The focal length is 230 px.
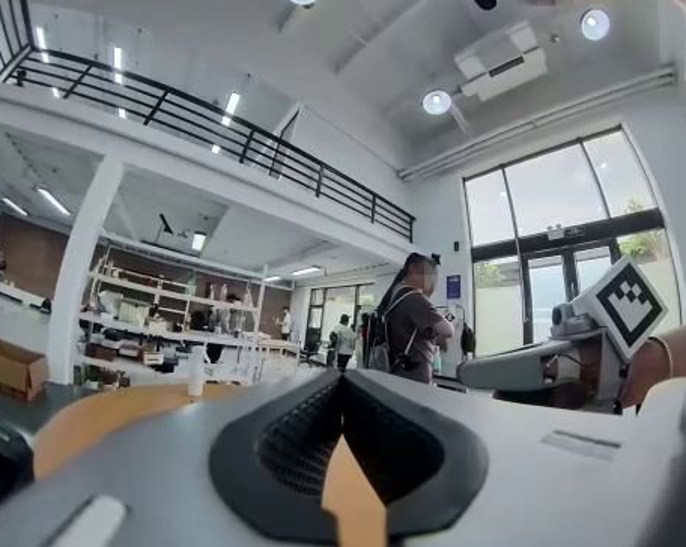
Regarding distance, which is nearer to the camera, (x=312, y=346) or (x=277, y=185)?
(x=277, y=185)

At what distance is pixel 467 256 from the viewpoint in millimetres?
4103

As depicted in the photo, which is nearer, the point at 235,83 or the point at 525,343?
the point at 525,343

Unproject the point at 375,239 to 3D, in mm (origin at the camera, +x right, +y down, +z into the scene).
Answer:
(572, -598, 3954)

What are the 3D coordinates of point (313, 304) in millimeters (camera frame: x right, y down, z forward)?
(-841, 890, 6464)

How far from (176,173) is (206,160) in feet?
1.212

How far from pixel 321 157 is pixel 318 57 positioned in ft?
7.424

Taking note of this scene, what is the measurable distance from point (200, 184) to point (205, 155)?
0.339m

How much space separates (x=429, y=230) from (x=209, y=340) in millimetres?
4602

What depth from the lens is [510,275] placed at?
3596 mm

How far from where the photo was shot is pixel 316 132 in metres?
3.745

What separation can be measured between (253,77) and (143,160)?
135.56 inches

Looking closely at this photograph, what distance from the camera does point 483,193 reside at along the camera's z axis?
4.237m

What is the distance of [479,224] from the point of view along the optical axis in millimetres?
4204

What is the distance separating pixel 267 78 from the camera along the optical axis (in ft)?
10.343

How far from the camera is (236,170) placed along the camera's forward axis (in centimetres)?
239.3

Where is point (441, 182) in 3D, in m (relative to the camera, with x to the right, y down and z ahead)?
(2.318, -2.124, 4.840)

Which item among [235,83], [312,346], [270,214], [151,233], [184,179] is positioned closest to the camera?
[184,179]

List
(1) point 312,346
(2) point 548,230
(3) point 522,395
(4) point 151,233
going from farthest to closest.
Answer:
1. (1) point 312,346
2. (4) point 151,233
3. (2) point 548,230
4. (3) point 522,395

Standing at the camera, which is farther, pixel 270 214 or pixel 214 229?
pixel 214 229

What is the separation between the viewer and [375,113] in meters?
4.528

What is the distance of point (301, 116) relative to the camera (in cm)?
357.8

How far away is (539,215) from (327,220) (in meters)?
3.844
